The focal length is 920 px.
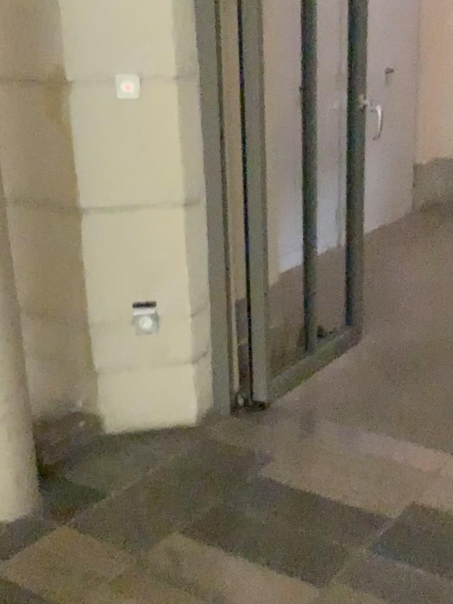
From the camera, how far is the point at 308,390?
363 centimetres

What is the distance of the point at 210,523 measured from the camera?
272cm

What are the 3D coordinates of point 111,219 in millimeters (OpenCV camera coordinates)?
(-376, -271, 3051)

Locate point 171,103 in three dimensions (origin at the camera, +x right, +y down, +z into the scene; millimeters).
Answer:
(-176, -639, 3001)

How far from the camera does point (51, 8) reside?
2890 millimetres

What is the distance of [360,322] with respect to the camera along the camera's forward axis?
433 centimetres

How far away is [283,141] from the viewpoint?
3948mm

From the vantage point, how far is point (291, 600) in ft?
7.72

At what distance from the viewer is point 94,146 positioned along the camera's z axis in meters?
2.97

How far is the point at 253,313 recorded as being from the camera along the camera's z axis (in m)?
3.61

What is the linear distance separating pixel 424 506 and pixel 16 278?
62.6 inches

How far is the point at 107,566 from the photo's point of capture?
254 centimetres

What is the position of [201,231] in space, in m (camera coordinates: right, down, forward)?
(-0.08, -0.24, 3.18)

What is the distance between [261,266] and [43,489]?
49.6 inches
